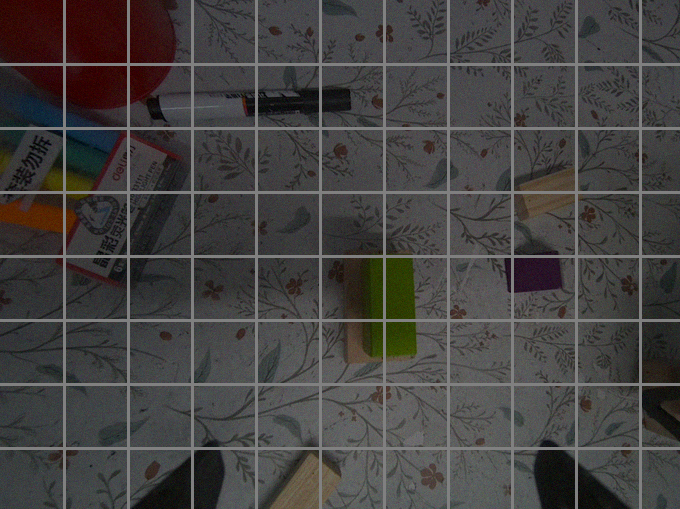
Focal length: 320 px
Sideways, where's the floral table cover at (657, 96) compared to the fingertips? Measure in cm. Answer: 30 cm right
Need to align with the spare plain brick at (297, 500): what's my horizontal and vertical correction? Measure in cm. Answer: 5 cm left / 14 cm down
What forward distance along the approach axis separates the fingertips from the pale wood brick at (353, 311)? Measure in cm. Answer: 13 cm
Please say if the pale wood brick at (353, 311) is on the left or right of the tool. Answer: Left
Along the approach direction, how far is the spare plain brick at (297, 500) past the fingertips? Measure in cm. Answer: 7 cm
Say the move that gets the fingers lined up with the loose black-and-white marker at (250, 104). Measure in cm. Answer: 9 cm left / 9 cm up
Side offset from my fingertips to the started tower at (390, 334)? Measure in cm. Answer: 1 cm right
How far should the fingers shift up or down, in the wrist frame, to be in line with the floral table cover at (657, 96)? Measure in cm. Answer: 10 cm up
